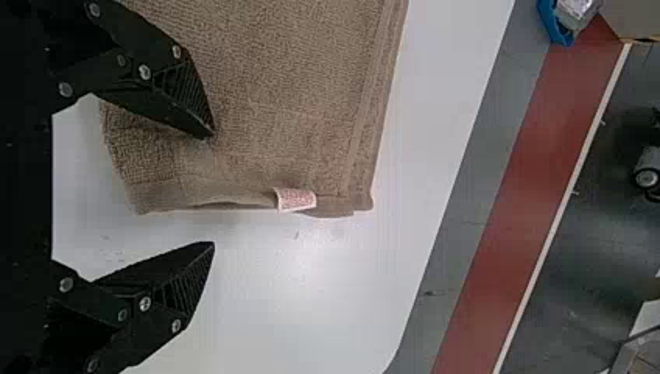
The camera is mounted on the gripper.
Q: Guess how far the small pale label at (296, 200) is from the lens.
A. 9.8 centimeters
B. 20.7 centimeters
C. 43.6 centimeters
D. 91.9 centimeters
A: B
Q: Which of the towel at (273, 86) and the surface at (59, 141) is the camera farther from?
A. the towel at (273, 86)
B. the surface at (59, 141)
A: A
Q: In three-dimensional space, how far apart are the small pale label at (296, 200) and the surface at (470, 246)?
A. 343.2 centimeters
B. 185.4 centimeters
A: B
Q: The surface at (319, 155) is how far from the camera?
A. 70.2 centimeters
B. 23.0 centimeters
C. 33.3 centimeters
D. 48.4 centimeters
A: B
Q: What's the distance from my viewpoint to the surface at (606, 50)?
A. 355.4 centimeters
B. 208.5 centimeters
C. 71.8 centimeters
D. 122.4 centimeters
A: B
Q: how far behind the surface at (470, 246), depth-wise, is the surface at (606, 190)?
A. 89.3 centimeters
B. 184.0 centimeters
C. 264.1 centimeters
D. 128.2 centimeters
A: A
